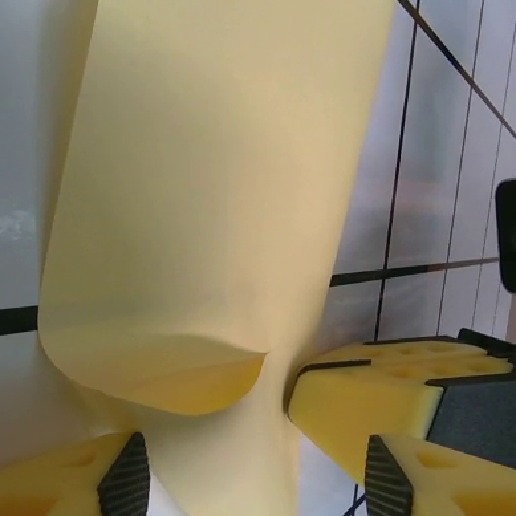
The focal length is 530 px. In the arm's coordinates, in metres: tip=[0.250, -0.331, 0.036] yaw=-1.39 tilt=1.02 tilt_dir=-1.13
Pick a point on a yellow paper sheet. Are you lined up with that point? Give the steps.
Yellow paper sheet: pixel (232, 69)
Spot straight below the gripper: (157, 419)
Gap right in the picture ≈ 0.027 m
Gap up in the picture ≈ 0.070 m
Picture right, in the arm's axes = (cos(yaw), sin(yaw)) = (cos(-1.39), sin(-1.39)) = (0.180, -0.984)
Picture up, in the arm's axes = (-sin(yaw), cos(yaw)) = (0.984, 0.180)
Move = gap right · picture right + gap up · picture up = 0.027 · (0.180, -0.984) + 0.070 · (0.984, 0.180) = (0.074, -0.014) m
Goal = tip + move = (0.250, -0.331) + (0.074, -0.014) = (0.324, -0.345) m
Distance to move = √(0.074² + (-0.014)²) = 0.075 m
Lined up (within 0.02 m)? 0.075 ≥ 0.02, so no
